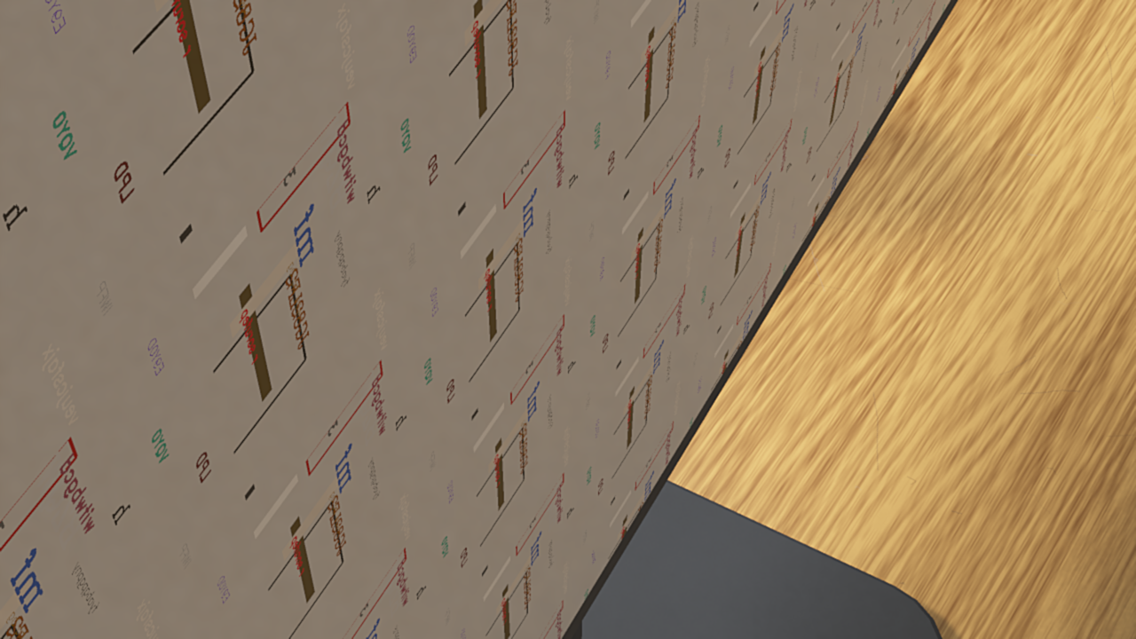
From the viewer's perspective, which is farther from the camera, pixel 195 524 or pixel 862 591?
pixel 862 591

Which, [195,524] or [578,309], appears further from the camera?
[578,309]

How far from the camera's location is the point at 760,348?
666mm

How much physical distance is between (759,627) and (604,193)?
265 millimetres

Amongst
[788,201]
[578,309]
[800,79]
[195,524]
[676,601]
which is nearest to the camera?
[195,524]

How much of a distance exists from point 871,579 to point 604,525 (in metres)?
0.162

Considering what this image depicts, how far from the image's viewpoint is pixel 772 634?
59.2 centimetres

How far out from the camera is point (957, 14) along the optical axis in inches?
29.85

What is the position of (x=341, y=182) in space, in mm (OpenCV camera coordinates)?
(-29, -18, 254)

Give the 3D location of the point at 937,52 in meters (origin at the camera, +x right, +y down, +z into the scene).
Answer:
(0.140, -0.101, 0.746)

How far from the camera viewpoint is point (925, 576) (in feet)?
2.018

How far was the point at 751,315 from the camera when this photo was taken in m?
0.523

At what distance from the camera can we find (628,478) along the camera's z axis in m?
0.470

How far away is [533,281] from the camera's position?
34.3 centimetres

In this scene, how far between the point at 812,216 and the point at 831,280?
143 mm

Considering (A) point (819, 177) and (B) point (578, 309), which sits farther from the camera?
(A) point (819, 177)

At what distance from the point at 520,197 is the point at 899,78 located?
283 millimetres

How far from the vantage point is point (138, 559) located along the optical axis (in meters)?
0.245

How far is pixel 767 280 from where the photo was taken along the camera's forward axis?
523mm

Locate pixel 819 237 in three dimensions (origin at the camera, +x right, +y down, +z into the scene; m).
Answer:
(0.089, -0.029, 0.694)

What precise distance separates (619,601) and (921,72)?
0.257m

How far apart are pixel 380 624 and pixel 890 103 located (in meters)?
0.296

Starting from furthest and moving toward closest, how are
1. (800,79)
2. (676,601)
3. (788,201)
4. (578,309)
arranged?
1. (676,601)
2. (788,201)
3. (800,79)
4. (578,309)
